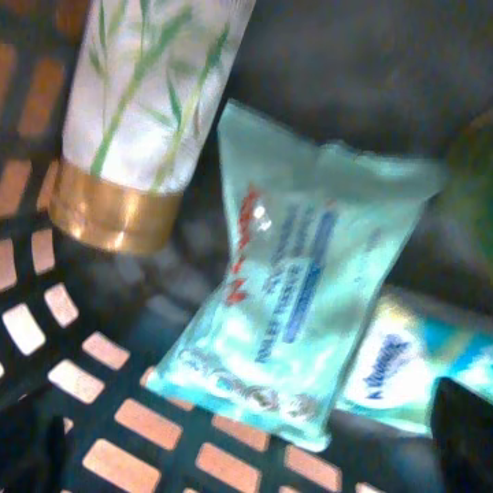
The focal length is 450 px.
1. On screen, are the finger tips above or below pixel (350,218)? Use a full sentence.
In the image, the finger tips are below pixel (350,218).
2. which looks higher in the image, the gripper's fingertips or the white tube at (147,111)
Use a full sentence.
In the image, the white tube at (147,111) appears higher than the gripper's fingertips.
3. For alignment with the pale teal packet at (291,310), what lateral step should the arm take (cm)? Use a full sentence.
The left/right gap between the gripper fingers and the pale teal packet at (291,310) measures 1.5 centimetres right.
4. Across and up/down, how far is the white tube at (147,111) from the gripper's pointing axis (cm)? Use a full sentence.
To line the gripper up with the white tube at (147,111) in its own frame, it should move 3.3 centimetres left and 4.9 centimetres up.
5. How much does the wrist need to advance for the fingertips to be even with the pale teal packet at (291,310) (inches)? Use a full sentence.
The axial distance from the jaws to the pale teal packet at (291,310) is 2.5 inches.
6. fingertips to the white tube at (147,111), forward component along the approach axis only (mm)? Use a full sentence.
Measured along the approach axis, the fingertips are short of the white tube at (147,111) by 78 millimetres.
